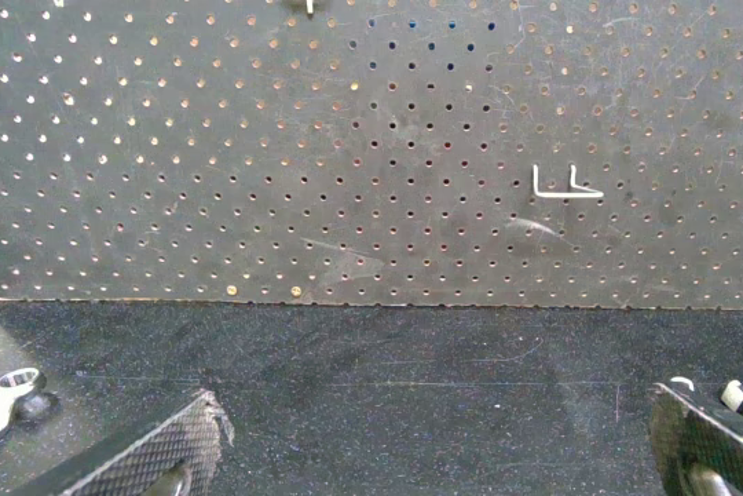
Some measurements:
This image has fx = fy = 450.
The gap from the gripper tips to the pegboard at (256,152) is around 27.4 centimetres.
